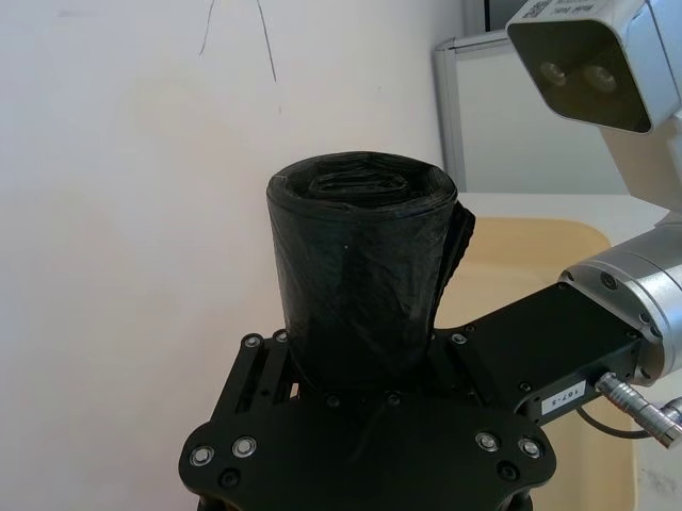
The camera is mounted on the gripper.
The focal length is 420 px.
Report the depth value at the spot at pixel 428,45. Reply in plain English.
Roughly 81.6 cm.

Report the depth value at the spot at pixel 132,484. Reply in plain English.
Roughly 26.3 cm.

Report the depth value at the spot at pixel 546,202. Reply in plain English.
Roughly 72.2 cm.

